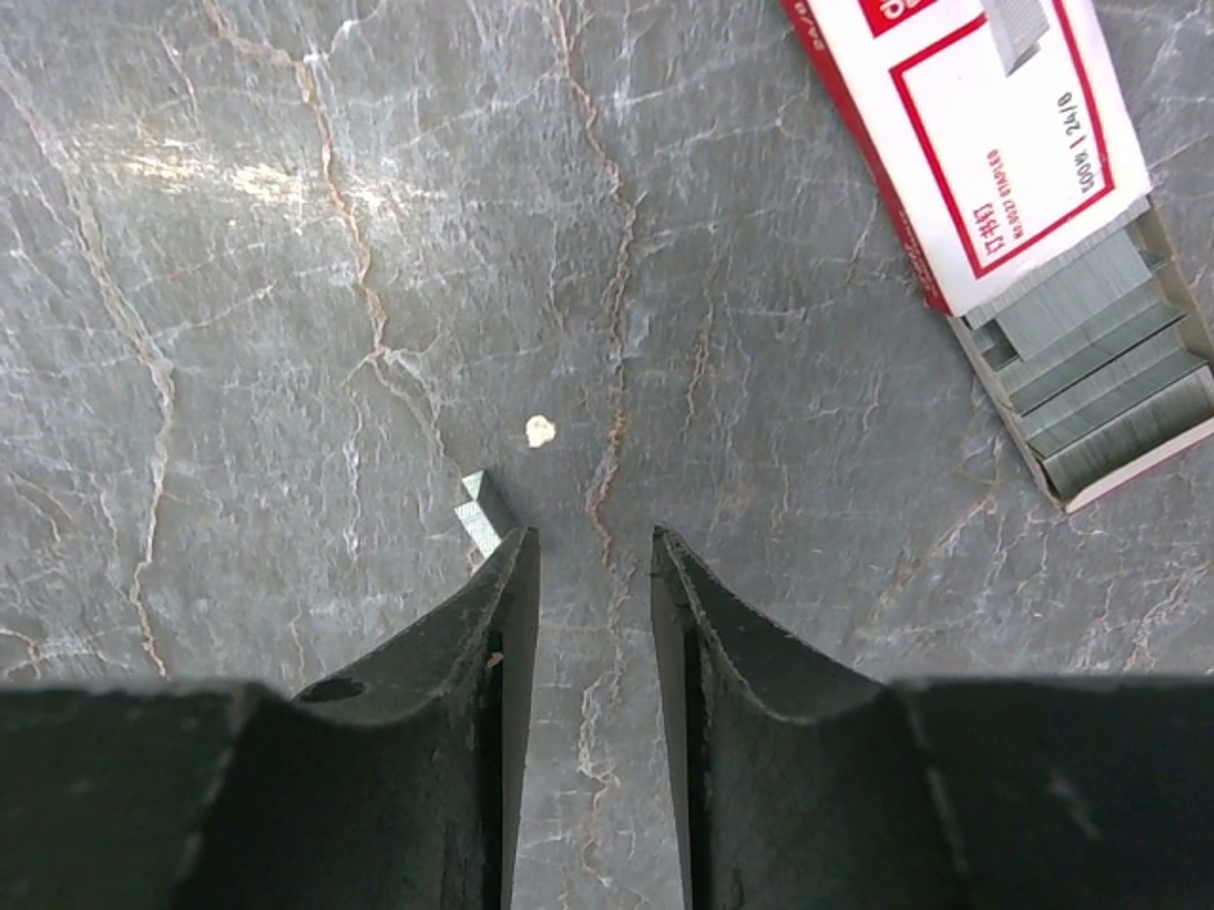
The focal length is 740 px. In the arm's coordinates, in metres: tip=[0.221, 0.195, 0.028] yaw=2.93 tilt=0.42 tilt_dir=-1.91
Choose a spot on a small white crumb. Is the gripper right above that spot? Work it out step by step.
Small white crumb: at (539, 433)
Going straight down, the gripper lands at: (587, 499)
Error right in the picture ≈ -0.010 m
Error up in the picture ≈ 0.017 m
Picture right, in the arm's axes = (cos(yaw), sin(yaw)) = (cos(2.93), sin(2.93)) = (-0.978, 0.210)
Picture up, in the arm's axes = (-sin(yaw), cos(yaw)) = (-0.210, -0.978)
Move = error right * picture right + error up * picture up = -0.010 * (-0.978, 0.210) + 0.017 * (-0.210, -0.978) = (0.006, -0.019) m
New position = tip + move = (0.221, 0.195) + (0.006, -0.019) = (0.227, 0.176) m
Length of the move = sqrt(0.006^2 + (-0.019)^2) = 0.01992 m
Lined up (within 0.02 m)? 0.01992 < 0.02, so yes
